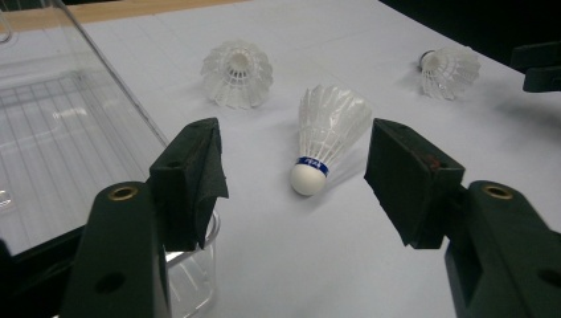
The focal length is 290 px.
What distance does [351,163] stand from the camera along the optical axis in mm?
249

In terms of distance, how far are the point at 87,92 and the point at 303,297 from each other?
0.25 meters

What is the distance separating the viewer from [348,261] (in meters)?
0.19

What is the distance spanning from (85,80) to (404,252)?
0.30 metres

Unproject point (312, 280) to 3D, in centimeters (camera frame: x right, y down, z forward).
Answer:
(2.1, 7.5, 17.6)

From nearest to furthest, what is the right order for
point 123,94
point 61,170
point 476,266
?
point 476,266, point 123,94, point 61,170

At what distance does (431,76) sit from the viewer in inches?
13.76

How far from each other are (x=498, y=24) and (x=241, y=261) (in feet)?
1.98

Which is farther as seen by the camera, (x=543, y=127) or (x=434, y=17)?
(x=434, y=17)

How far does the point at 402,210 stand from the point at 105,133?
0.23m

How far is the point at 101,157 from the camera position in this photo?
211mm

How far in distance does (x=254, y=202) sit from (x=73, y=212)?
0.379 feet

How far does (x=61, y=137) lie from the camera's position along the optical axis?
216 millimetres

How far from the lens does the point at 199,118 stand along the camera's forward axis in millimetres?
256

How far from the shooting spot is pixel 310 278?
0.18m

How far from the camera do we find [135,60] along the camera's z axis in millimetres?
299

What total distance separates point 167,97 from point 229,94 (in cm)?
5.9

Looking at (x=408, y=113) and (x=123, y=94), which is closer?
(x=123, y=94)

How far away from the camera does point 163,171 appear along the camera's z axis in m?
0.07

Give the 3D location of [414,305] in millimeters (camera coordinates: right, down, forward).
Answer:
(84, 91, 176)

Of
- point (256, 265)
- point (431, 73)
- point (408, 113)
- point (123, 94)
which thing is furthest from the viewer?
point (431, 73)

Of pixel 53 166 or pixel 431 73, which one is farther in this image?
pixel 431 73

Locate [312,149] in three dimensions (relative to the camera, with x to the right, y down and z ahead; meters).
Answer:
(0.025, -0.007, 0.210)
